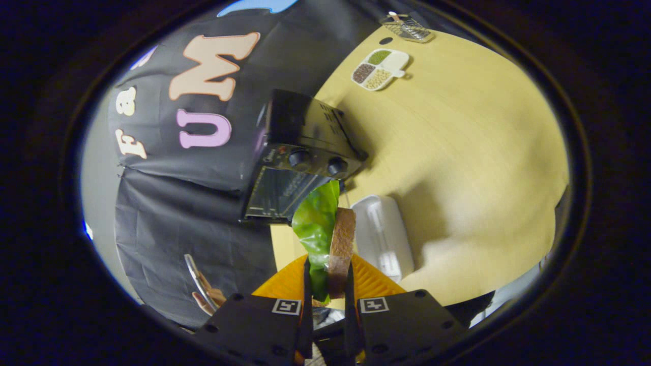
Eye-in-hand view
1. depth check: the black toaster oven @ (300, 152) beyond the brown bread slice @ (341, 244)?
yes
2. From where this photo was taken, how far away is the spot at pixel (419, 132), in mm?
230 mm from the camera.
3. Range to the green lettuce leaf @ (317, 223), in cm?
Around 11.5 cm.
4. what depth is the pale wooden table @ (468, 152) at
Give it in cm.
Depth: 15.9 cm.
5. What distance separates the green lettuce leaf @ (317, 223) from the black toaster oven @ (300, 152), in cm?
Best guess: 15.0 cm.
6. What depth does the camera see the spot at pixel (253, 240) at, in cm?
About 99.9 cm.
